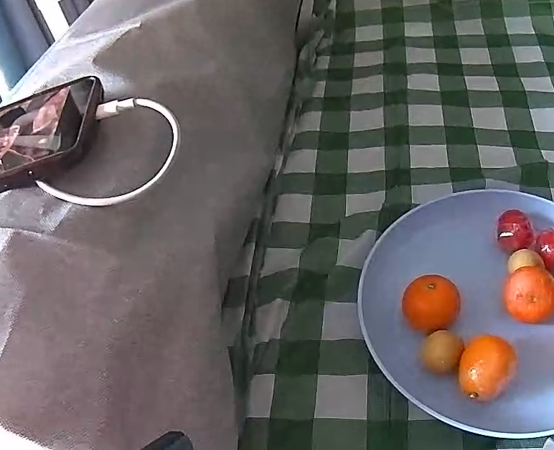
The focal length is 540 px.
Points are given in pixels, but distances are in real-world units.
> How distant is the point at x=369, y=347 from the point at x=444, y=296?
58 millimeters.
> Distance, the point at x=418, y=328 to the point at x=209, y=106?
201 millimeters.
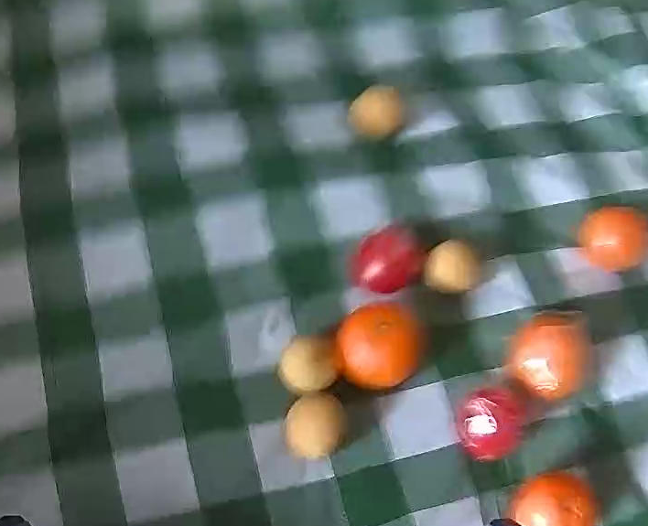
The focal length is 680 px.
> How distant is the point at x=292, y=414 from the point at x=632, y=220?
204 millimeters.
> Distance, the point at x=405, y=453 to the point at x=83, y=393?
144 millimeters.
